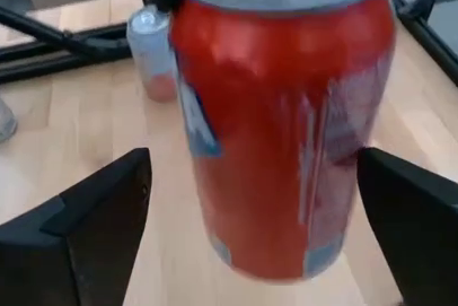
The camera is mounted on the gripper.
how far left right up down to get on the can For a straight-on approach to the can, shift the end effector 0.4 cm to the right and 2.8 cm up.
